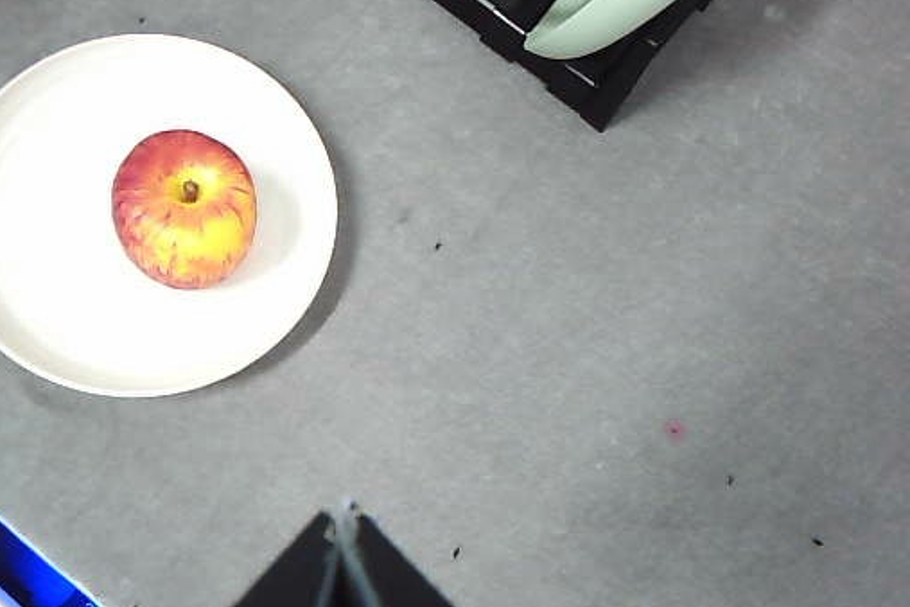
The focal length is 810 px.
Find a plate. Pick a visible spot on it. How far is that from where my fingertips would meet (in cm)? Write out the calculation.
Where the fingertips would meet: pixel (349, 529), depth ~ 13.4 cm
Plate: pixel (45, 284), depth ~ 42.7 cm
Forward = object depth - fingertip depth = 42.7 - 13.4 = 29.3 cm
Right of the fingertips ~ -16.0 cm
Down from the fingertips ~ -7.2 cm
Distance = sqrt(forward**2 + right**2 + down**2) = sqrt(29.3**2 + (-16.0)**2 + (-7.2)**2) = 34.2 cm
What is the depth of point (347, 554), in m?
0.112
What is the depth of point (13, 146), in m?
0.437
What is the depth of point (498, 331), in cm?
43.6
